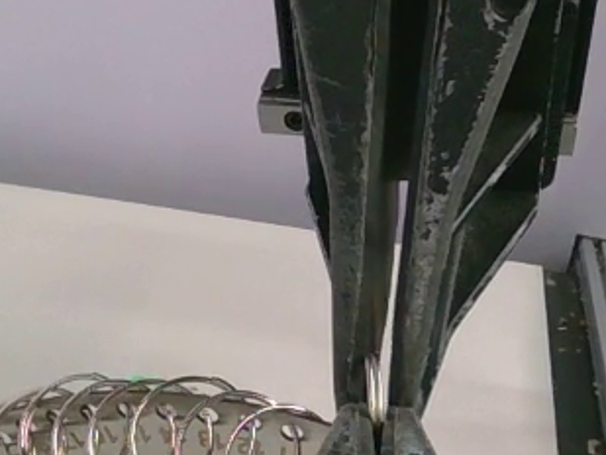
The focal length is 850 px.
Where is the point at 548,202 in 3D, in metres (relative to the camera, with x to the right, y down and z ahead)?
(0.226, -0.022, 0.766)

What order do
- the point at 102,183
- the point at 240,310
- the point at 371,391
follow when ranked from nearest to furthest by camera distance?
the point at 371,391
the point at 240,310
the point at 102,183

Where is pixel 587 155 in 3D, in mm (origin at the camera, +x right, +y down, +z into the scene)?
(253, -63, 741)

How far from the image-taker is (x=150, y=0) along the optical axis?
0.77 meters

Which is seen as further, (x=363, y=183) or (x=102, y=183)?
(x=102, y=183)

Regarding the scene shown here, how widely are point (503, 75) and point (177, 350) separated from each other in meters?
0.46

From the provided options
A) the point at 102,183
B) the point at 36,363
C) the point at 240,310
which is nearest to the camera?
the point at 36,363

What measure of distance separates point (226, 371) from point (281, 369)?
0.120 ft

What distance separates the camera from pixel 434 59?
155 mm

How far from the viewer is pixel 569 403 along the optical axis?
22.05 inches

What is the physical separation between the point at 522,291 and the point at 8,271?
40.3cm

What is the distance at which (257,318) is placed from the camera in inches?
24.56

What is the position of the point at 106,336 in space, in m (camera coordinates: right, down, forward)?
(-0.133, 0.076, 0.592)

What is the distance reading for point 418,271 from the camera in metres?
0.15

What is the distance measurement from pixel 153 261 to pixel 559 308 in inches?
12.99

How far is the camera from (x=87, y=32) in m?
0.79

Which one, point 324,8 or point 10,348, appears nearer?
point 324,8

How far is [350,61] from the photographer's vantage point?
0.16 metres

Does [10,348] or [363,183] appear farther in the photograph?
[10,348]

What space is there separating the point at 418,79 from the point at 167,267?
21.45 inches

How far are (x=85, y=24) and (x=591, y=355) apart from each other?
1.692 feet

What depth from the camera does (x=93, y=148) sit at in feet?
2.74

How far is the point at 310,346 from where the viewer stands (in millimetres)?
596
